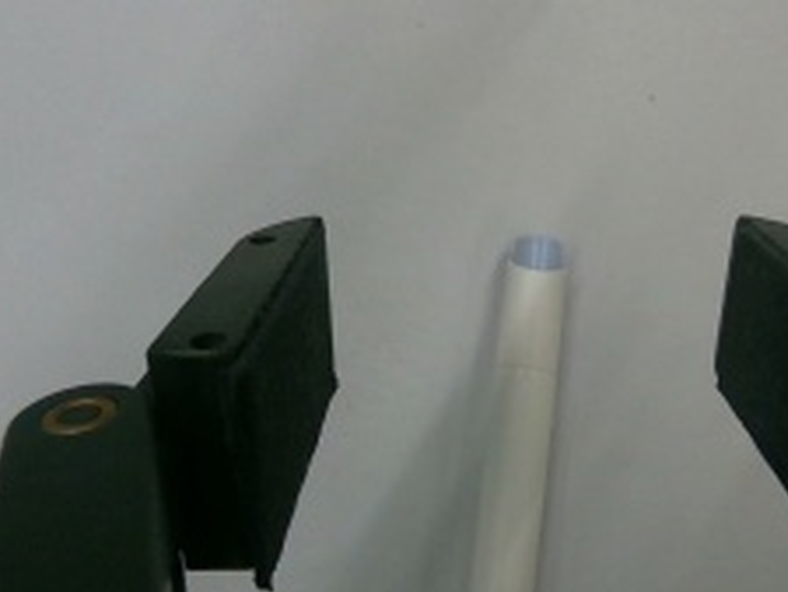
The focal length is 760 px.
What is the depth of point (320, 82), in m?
0.179
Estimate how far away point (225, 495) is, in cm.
7.7
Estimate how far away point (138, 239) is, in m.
0.172
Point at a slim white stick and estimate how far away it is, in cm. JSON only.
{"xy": [516, 436], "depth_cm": 15.3}
